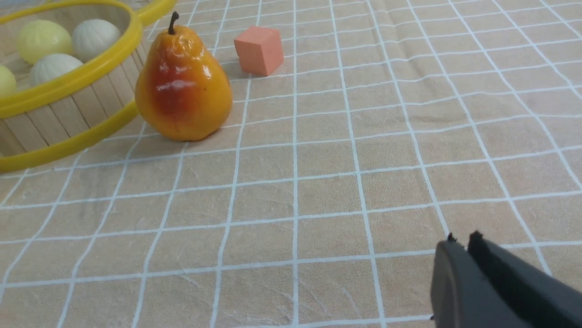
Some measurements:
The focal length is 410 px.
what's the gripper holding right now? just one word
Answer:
nothing
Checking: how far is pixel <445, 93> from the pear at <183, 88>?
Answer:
230 millimeters.
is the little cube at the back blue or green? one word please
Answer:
pink
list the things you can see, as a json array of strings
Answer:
["pear", "block", "basket with round whitish and yellowish things in it", "tiled surface", "dark gripper"]
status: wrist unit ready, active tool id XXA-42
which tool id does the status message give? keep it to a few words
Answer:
tool id XXA-42
